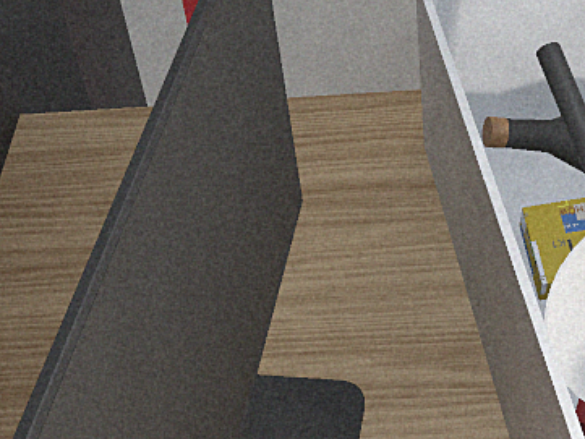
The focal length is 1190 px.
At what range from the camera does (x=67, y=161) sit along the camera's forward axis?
1.386 metres

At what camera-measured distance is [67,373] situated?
0.615m

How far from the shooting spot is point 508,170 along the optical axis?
128.1 cm

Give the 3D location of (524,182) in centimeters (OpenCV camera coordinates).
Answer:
(24.7, -4.0, 126.5)

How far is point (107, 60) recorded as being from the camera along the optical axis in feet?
7.821

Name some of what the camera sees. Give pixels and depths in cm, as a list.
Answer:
- monitor (192,353): 82.5 cm

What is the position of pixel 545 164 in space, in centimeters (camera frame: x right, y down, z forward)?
(27.3, -6.0, 128.2)

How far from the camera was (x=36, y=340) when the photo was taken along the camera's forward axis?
1.187m

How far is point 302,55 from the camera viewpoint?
9.665 ft

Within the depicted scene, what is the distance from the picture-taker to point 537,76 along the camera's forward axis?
1.275m

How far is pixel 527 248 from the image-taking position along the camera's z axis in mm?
1158
